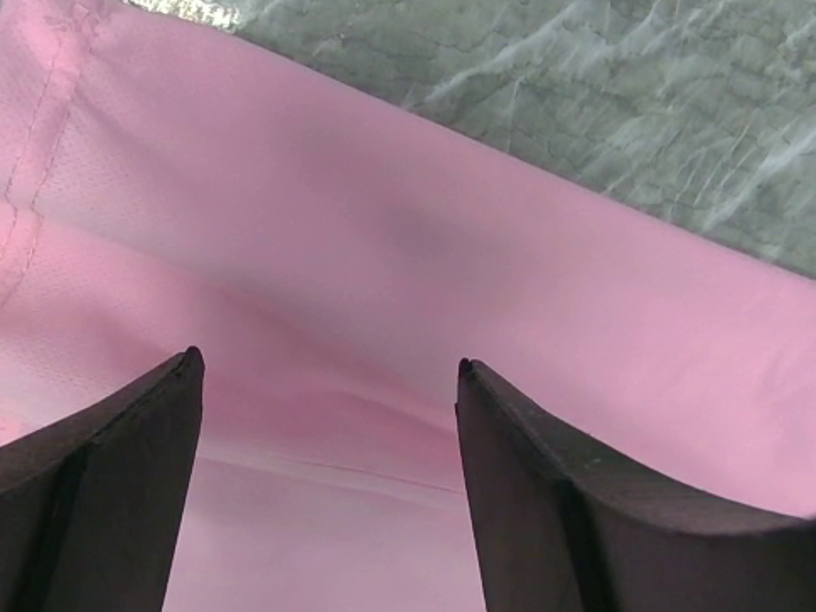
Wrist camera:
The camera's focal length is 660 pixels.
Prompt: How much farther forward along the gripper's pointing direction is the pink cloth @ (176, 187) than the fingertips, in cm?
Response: Around 5.1 centimetres.

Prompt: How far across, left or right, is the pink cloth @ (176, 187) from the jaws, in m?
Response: Left by 0.042 metres.

